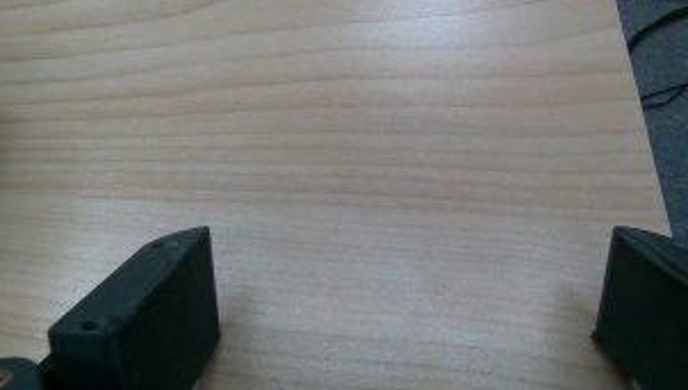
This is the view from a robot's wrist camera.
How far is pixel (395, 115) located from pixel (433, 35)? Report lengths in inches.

1.2 in.

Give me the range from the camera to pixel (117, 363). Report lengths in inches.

2.4 in.

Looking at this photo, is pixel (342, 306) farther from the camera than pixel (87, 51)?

No.

